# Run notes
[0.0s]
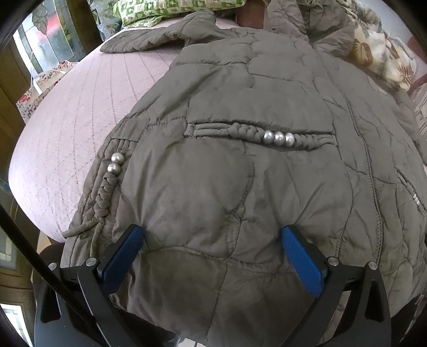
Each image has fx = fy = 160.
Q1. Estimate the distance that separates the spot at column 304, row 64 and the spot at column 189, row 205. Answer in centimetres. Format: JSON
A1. {"value_cm": 30.4}

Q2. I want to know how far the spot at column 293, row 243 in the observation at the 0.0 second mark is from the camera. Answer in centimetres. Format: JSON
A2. {"value_cm": 8.2}

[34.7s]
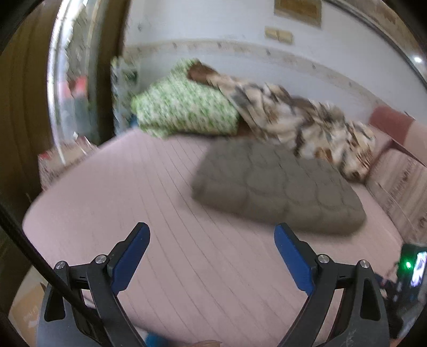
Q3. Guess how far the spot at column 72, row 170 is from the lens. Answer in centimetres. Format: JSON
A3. {"value_cm": 45.1}

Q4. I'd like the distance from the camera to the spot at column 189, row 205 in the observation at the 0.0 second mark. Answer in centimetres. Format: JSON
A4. {"value_cm": 9.9}

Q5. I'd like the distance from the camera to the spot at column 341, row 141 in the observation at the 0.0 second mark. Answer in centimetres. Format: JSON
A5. {"value_cm": 12.2}

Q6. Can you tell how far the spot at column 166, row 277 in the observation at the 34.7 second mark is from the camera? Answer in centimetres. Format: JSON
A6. {"value_cm": 24.6}

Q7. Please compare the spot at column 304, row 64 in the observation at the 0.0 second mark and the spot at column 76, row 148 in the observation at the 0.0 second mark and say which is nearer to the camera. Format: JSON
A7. {"value": "spot at column 76, row 148 in the observation at the 0.0 second mark"}

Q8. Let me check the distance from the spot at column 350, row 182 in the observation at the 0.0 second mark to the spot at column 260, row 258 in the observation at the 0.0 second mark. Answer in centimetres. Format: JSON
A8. {"value_cm": 10.1}

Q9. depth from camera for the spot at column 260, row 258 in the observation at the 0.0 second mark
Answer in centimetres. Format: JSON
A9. {"value_cm": 9.0}

